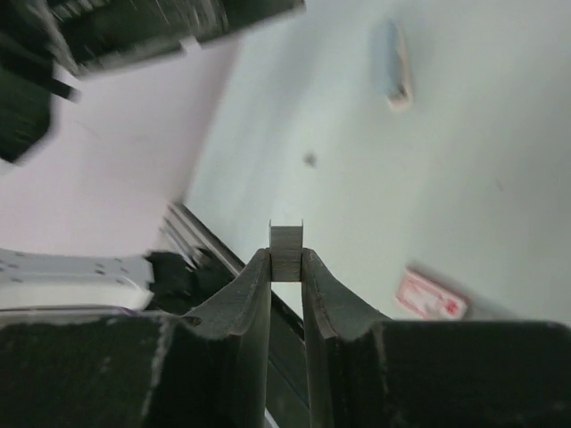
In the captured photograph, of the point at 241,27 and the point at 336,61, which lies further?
the point at 336,61

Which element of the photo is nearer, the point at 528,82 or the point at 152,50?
the point at 152,50

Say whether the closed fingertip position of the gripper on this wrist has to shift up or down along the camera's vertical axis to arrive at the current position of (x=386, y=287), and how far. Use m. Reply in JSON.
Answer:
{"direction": "down", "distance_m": 0.062}

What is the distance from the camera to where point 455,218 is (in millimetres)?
344

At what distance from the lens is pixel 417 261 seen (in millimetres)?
365

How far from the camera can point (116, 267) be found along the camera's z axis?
467 mm

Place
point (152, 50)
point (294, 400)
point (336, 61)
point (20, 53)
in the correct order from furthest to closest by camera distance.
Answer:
point (336, 61) → point (294, 400) → point (20, 53) → point (152, 50)

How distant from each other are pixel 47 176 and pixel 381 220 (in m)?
0.604

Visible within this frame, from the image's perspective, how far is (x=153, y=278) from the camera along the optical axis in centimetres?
48.5

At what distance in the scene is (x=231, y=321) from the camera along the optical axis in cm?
7.4

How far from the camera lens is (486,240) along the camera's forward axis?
0.320 m

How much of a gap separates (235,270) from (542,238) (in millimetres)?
427

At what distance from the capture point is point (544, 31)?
316mm

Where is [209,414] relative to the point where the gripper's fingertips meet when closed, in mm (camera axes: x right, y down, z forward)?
(-11, 12, -98)

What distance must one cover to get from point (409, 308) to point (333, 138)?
248mm

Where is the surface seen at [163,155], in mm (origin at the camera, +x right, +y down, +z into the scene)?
(-267, -129, 738)

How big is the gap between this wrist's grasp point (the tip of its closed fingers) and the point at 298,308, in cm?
34.4

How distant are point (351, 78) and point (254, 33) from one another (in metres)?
0.319

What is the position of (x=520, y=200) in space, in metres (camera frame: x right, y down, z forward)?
(0.204, -0.014, 0.306)

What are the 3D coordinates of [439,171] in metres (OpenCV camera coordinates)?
(0.157, -0.047, 0.365)

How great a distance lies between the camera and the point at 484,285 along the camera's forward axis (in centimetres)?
31.4

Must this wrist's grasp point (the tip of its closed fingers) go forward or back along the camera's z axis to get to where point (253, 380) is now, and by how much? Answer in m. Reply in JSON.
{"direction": "back", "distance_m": 0.074}

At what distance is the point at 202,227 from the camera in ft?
2.302

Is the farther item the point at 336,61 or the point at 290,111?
the point at 290,111

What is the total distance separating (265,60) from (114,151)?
13.47 inches

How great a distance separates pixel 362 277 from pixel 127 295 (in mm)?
309

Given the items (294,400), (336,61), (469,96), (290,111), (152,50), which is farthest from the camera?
(290,111)
